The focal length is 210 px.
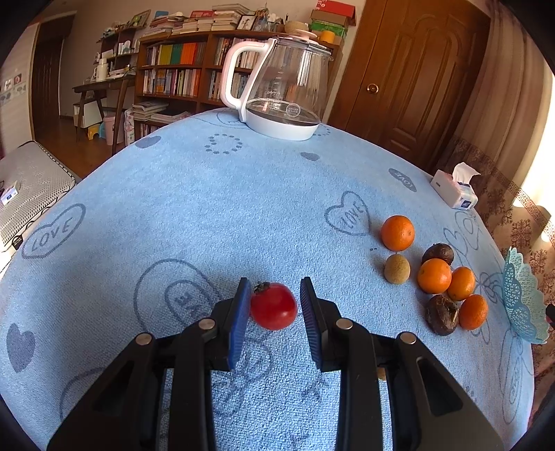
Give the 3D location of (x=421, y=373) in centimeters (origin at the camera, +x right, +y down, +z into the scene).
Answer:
(5.1, 5.0, 4.8)

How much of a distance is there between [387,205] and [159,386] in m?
0.309

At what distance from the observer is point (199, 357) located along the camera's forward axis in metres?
0.058

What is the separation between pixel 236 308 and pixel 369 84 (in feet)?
4.802

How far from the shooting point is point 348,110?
46.38 inches

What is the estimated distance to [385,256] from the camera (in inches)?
7.83

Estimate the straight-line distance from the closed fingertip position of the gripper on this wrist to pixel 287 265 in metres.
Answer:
0.035

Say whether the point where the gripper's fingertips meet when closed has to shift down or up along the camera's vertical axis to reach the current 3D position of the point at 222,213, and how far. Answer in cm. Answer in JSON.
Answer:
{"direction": "up", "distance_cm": 4.8}

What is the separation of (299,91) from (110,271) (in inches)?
14.42

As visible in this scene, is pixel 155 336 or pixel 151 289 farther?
pixel 151 289

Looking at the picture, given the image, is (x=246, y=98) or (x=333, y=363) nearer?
(x=333, y=363)

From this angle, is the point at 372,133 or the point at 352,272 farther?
the point at 372,133

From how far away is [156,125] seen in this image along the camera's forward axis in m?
1.447

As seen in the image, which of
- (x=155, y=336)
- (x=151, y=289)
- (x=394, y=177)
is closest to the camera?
(x=155, y=336)

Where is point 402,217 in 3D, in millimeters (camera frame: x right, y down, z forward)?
(137, -13, 199)

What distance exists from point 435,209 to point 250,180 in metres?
0.341

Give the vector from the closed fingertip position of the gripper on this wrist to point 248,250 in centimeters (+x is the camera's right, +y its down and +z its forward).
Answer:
(-2.0, -1.7, 3.4)

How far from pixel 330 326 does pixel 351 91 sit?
1.450 m

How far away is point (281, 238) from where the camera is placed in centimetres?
18.2

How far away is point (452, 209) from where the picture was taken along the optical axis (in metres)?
0.352

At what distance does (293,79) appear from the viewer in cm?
29.8

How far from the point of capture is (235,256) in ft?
0.517

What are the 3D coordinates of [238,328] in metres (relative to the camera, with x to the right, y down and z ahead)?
(-0.015, 0.041, 0.081)

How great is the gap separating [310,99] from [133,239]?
0.347 m

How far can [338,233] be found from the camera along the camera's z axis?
0.671ft

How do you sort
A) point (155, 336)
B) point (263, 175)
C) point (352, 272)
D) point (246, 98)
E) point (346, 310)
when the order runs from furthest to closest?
point (246, 98) → point (263, 175) → point (352, 272) → point (346, 310) → point (155, 336)

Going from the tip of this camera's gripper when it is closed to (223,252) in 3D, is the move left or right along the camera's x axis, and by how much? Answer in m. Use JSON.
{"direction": "left", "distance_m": 0.038}
